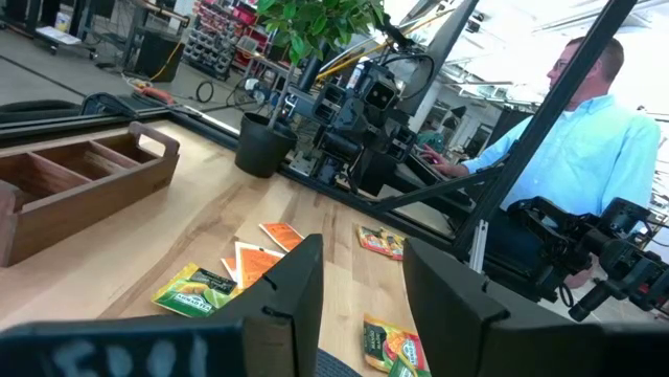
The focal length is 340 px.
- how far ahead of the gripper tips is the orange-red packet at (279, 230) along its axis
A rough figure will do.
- 36 cm along the approach axis.
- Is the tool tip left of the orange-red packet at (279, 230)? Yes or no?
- no
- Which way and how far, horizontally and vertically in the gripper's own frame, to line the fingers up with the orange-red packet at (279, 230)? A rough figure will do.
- Move 10 cm to the left and 17 cm down.
